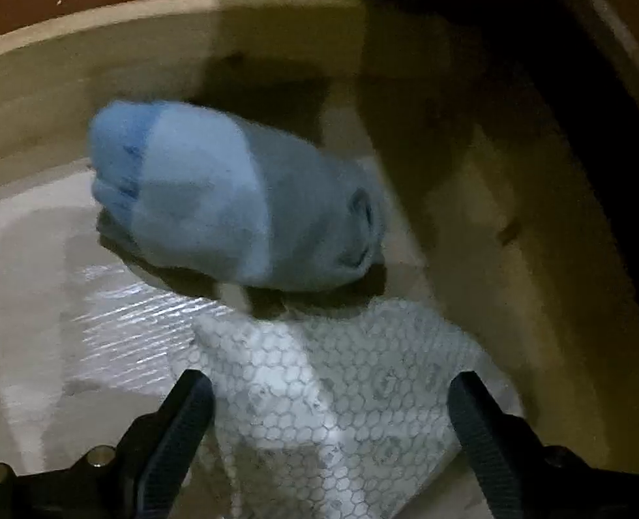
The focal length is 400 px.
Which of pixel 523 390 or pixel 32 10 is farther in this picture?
pixel 32 10

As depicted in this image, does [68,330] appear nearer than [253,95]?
Yes

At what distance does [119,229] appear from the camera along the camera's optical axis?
0.142 meters

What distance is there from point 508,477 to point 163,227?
114 millimetres

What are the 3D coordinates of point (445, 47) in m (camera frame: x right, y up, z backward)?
(0.062, 0.105, -0.173)

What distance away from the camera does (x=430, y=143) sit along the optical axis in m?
0.211

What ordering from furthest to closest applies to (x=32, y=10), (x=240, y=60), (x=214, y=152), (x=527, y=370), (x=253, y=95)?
1. (x=32, y=10)
2. (x=527, y=370)
3. (x=253, y=95)
4. (x=240, y=60)
5. (x=214, y=152)

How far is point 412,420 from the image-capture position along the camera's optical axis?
127mm

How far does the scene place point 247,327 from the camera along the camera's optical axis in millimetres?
128

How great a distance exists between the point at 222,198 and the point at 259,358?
0.167ft

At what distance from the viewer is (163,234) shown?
11.8 centimetres

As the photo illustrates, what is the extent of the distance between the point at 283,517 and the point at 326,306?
0.077m

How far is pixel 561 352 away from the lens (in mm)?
192

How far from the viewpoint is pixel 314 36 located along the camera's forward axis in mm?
137

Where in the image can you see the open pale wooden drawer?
(10, 77)

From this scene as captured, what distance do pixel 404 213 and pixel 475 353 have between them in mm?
77

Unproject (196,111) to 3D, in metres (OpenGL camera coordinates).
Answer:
(-0.038, 0.046, -0.115)

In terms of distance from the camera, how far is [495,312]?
0.630 feet
